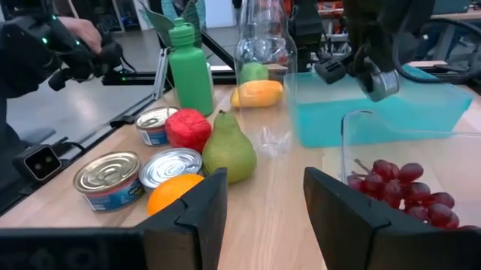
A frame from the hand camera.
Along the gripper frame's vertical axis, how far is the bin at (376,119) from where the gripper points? 4.8 cm down.
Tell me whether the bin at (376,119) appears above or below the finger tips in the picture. Above.
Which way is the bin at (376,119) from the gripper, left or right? Right.
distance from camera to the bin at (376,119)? 36.6 cm.
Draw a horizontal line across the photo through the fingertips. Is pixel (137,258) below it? Yes.
